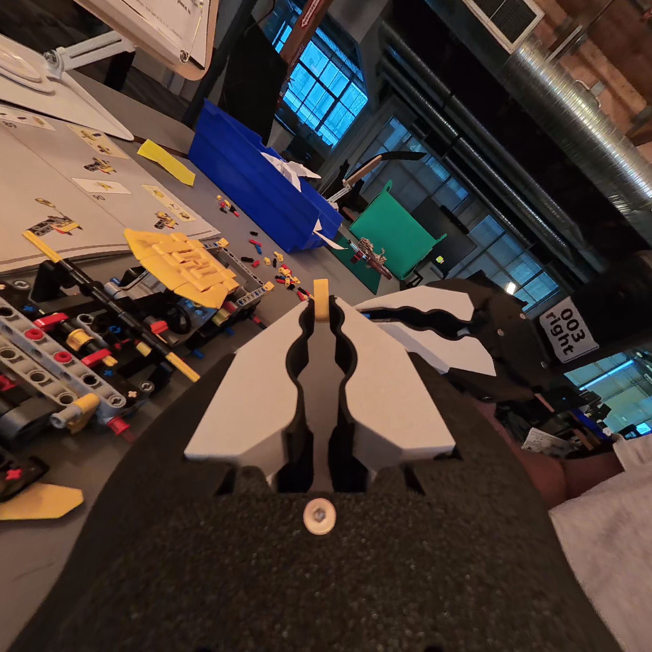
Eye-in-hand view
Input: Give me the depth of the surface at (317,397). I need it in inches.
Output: around 11.3 inches
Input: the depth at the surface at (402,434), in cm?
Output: around 6.8 centimetres
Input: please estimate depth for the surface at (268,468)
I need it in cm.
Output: around 6.9 centimetres
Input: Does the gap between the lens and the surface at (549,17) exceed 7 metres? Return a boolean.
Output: false
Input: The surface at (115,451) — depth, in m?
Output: around 0.142 metres
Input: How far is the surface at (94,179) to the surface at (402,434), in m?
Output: around 0.375 metres
